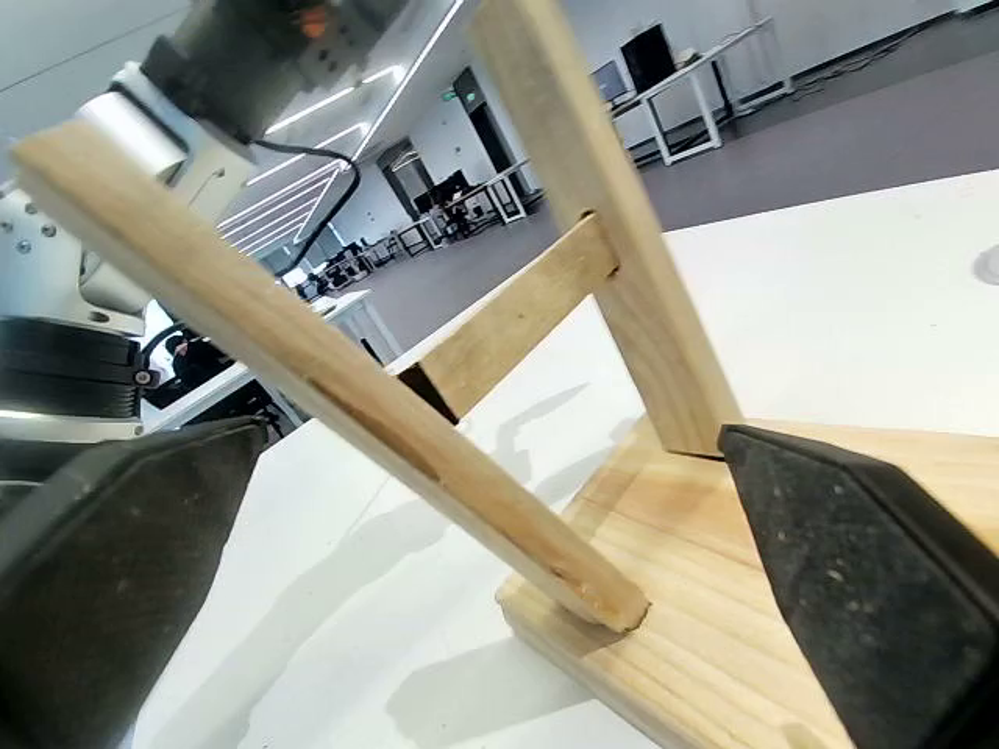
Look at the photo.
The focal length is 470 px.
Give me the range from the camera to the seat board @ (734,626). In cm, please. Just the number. 14.9
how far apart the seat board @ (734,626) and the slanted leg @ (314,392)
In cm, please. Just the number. 14.4
